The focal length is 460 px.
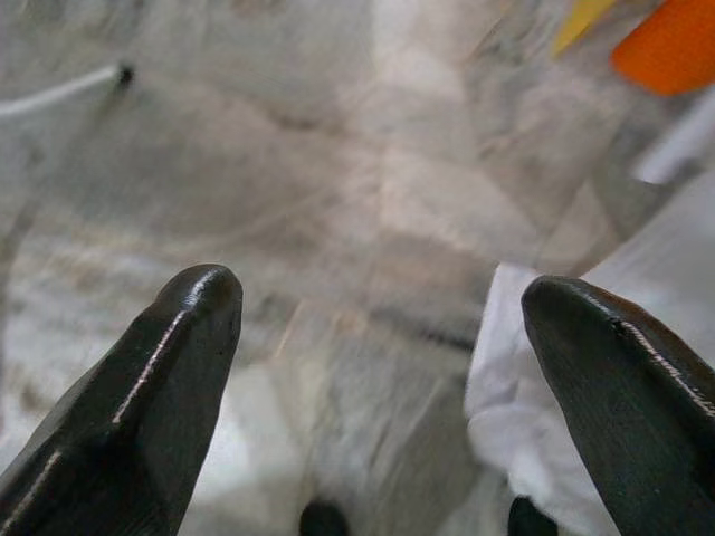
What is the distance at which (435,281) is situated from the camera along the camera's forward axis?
73.6cm

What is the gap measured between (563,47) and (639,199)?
12.98 inches

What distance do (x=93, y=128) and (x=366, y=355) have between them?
60.4 cm

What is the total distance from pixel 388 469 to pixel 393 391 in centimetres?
11.0

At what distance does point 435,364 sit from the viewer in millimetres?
695

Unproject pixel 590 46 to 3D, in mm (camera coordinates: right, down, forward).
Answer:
(458, -441, 894)

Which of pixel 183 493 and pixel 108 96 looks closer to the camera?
pixel 183 493

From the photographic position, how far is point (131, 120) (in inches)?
30.60

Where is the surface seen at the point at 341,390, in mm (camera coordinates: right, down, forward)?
(-29, 183, 669)

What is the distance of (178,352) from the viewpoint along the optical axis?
6.7 cm

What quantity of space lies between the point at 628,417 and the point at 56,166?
89.1 centimetres

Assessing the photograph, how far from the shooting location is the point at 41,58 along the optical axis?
78.8 centimetres

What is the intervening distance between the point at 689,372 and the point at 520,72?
3.034 ft

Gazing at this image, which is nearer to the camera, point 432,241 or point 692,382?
point 692,382

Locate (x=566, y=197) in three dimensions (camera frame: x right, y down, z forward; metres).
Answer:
(0.372, -0.126, 0.811)

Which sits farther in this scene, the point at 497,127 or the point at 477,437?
the point at 497,127

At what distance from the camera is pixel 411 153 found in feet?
2.616

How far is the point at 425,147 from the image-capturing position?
80.2cm

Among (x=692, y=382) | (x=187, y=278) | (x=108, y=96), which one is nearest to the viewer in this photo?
(x=692, y=382)

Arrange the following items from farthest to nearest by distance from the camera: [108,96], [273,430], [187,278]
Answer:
[108,96], [273,430], [187,278]

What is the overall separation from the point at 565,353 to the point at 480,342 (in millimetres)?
648

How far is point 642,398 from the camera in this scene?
0.214 ft

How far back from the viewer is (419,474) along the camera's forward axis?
65.2 cm
